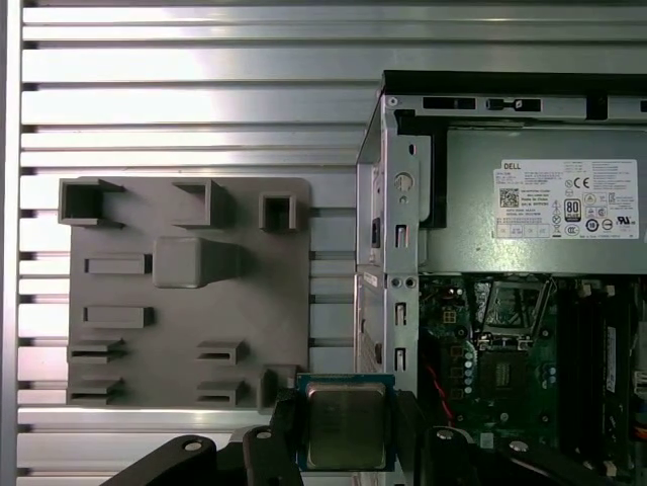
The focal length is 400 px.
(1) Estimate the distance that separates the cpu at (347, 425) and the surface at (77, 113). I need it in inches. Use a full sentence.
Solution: The direct distance between the cpu at (347, 425) and the surface at (77, 113) works out to 15.0 inches.
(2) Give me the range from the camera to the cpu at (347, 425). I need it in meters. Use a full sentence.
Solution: The cpu at (347, 425) sits 0.147 meters from the camera.
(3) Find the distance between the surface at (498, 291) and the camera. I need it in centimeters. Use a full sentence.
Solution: From the lens, the surface at (498, 291) is about 35.0 centimeters away.
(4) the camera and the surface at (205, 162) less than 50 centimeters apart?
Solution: Yep.
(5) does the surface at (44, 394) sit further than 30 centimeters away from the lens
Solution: Yep.
